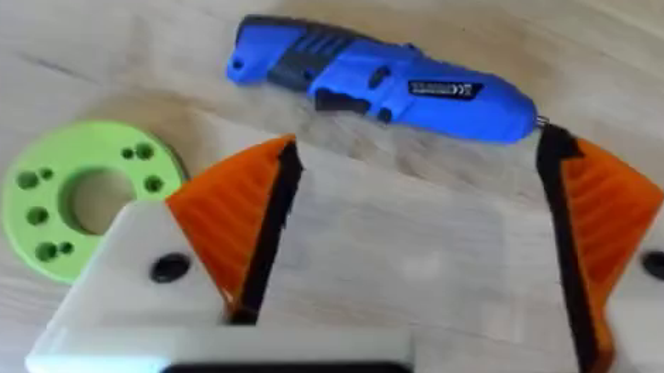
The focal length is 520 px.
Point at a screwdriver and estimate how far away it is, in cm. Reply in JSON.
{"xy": [363, 75], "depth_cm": 31.7}
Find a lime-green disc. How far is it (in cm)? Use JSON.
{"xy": [93, 146], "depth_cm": 28.5}
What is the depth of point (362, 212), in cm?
34.1
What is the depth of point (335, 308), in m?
0.325
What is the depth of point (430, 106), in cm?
32.6
